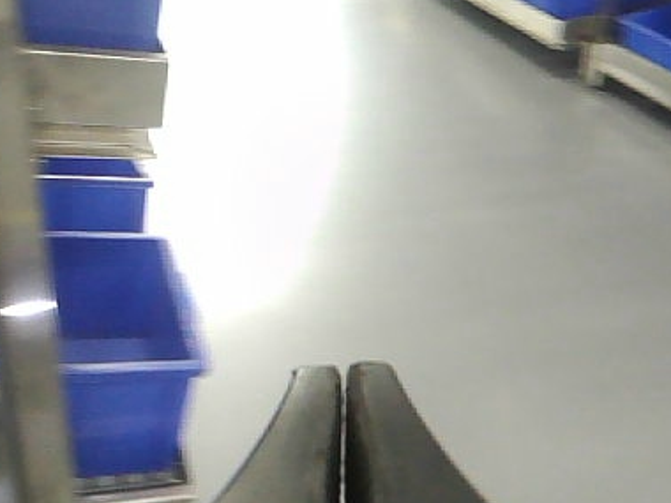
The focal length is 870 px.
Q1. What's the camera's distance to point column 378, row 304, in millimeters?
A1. 1871 mm

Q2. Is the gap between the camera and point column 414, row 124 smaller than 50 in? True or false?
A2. false

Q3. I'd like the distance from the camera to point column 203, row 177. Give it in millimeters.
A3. 2401 mm

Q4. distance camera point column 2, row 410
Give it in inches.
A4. 32.7 in

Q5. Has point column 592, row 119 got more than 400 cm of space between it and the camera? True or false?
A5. false

